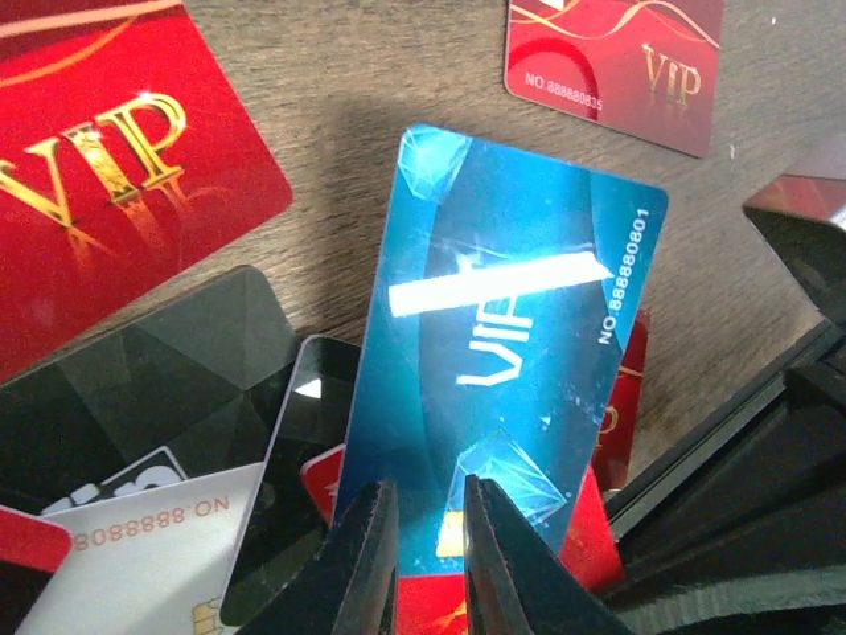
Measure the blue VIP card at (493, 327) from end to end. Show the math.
Physical size ≈ 8.6 cm
Edges: (428, 573), (539, 157)
Apparent size = √((539 − 428)² + (573 − 157)²) = 431 px
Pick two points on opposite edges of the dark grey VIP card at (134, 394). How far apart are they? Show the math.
Physical size ≈ 2.6 cm
Edges: (106, 336), (177, 479)
Apparent size = √((177 − 106)² + (479 − 336)²) = 160 px
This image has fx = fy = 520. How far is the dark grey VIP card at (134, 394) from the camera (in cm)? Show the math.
Distance from the camera = focal length × physical size ÷ apparent size = 520 × 2.6 ÷ 160 = 8.4 cm
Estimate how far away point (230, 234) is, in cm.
8.6
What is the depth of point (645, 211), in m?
0.096
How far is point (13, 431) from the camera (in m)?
0.072
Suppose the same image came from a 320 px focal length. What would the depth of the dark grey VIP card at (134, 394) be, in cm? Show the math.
Distance from the camera = focal length × physical size ÷ apparent size = 320 × 2.6 ÷ 160 = 5.2 cm
